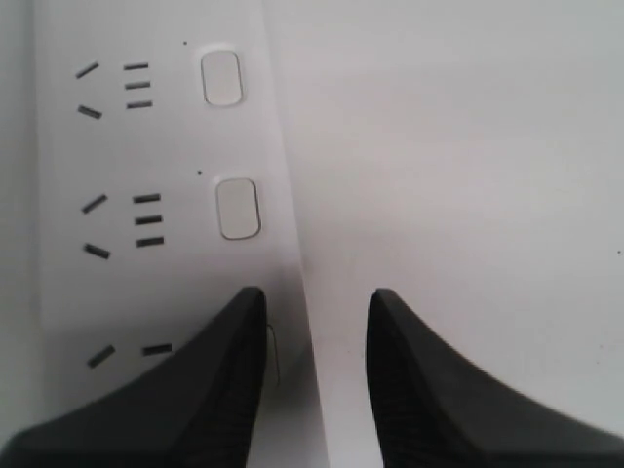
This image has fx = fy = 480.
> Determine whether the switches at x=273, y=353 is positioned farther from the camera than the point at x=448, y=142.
No.
